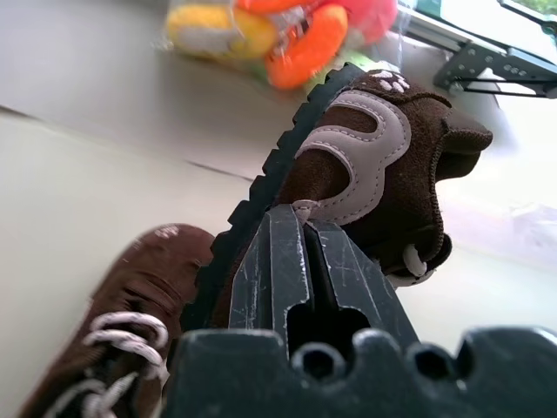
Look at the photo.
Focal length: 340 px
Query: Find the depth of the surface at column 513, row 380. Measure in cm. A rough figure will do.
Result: 5 centimeters
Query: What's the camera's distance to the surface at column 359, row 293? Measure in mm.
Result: 67 millimeters
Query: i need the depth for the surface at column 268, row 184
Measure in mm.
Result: 128 millimeters
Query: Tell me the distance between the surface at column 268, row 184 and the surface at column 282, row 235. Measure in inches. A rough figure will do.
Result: 2 inches
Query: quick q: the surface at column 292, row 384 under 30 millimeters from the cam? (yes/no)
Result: no
